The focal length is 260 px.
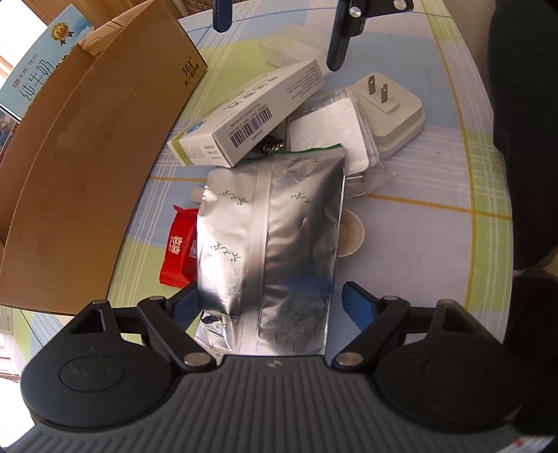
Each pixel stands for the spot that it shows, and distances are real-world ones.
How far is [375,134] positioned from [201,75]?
9.60 inches

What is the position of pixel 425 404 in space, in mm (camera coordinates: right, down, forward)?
(33, 40, 39)

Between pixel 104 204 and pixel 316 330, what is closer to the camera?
pixel 316 330

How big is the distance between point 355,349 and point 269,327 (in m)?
0.068

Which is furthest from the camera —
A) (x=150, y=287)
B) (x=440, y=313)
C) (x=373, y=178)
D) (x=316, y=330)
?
(x=150, y=287)

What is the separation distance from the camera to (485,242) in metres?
0.141

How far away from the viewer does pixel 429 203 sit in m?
0.168

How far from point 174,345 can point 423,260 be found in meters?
0.158

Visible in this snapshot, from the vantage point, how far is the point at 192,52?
257 mm

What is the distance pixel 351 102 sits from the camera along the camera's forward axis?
153mm

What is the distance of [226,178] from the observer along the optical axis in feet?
0.474

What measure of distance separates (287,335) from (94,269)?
0.674 feet

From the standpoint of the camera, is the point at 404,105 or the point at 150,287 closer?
the point at 404,105

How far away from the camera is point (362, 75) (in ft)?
0.724

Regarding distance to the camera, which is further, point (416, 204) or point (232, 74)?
point (232, 74)

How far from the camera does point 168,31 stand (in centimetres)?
21.1

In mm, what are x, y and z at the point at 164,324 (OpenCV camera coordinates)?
(-37, 34, 77)

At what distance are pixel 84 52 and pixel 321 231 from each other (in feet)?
1.511

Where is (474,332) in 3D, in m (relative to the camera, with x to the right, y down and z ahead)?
(0.069, 0.038, 0.063)

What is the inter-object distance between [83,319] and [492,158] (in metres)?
0.290

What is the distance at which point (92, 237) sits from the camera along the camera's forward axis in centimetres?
20.4

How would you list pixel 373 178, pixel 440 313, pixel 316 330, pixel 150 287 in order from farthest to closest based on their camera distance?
pixel 150 287
pixel 373 178
pixel 316 330
pixel 440 313

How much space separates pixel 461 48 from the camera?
19.9cm
